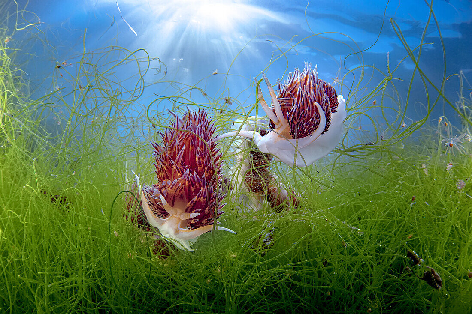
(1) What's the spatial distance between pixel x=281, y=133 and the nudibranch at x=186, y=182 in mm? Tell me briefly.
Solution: I get 26 mm.
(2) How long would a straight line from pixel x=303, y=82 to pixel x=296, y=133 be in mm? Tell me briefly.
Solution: It comes to 13 mm.
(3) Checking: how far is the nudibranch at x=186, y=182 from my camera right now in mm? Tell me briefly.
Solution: Maybe 72 mm.
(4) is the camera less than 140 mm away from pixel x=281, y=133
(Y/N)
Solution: Y.
